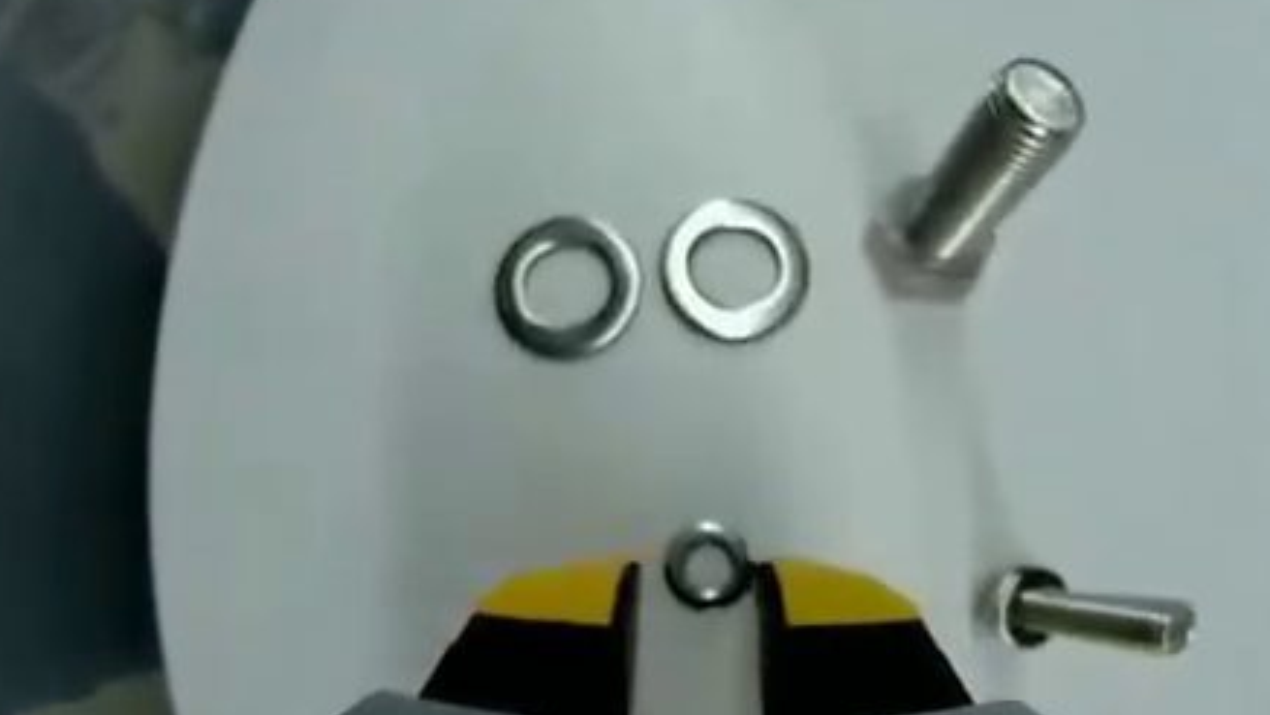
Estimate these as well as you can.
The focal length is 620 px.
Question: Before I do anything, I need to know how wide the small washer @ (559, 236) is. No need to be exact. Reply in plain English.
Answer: Best guess: 4 centimeters.

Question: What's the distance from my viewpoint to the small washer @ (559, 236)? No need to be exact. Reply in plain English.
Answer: Roughly 15 centimeters from the viewpoint.

